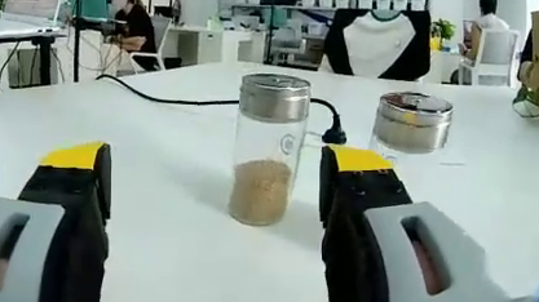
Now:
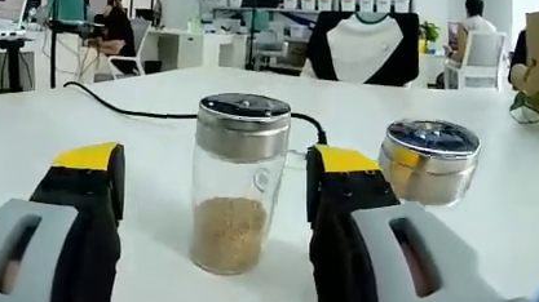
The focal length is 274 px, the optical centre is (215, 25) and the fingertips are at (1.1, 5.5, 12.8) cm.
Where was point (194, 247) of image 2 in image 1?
[232, 202]
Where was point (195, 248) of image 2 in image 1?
[233, 203]
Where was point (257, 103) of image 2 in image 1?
[283, 80]
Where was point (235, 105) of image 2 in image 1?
[266, 80]
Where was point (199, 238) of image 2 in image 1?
[237, 194]
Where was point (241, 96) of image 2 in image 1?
[268, 76]
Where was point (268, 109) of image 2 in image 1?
[292, 83]
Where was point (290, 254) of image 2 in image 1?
[310, 214]
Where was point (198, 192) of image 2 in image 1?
[236, 157]
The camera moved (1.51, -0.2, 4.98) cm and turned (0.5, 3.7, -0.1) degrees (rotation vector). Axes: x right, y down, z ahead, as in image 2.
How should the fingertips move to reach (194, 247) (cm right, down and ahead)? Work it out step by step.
Match in image 1: (232, 202)
Lens distortion: too large to triangulate
Depth by eye: about 14.1 cm
Right of the camera: about -1.5 cm
Down from the camera: about 15.2 cm
From the fingertips = (right, down, depth) - fingertips = (-1.5, 15.2, 14.1) - (1.1, 5.5, 12.8) = (-2.6, 9.7, 1.3) cm
Between the fingers? no
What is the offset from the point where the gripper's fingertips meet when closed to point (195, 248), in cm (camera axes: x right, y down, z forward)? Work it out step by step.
Match in image 1: (233, 203)
Lens distortion: too large to triangulate
Depth by eye: about 13.9 cm
Right of the camera: about -1.3 cm
Down from the camera: about 15.1 cm
From the fingertips = (right, down, depth) - fingertips = (-1.3, 15.1, 13.9) - (1.1, 5.5, 12.8) = (-2.4, 9.6, 1.1) cm
Between the fingers? no
